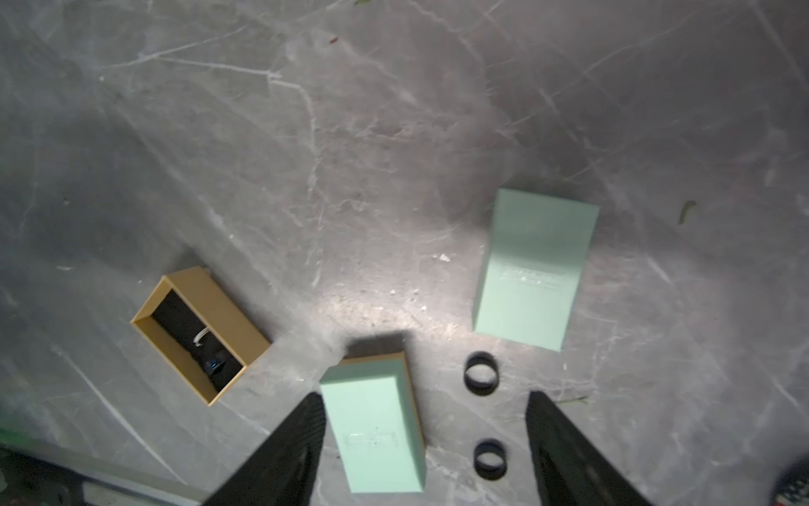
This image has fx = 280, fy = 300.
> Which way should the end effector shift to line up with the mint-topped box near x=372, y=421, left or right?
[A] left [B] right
[A] left
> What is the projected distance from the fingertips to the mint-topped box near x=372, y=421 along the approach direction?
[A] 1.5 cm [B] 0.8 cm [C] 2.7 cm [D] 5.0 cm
[D] 5.0 cm
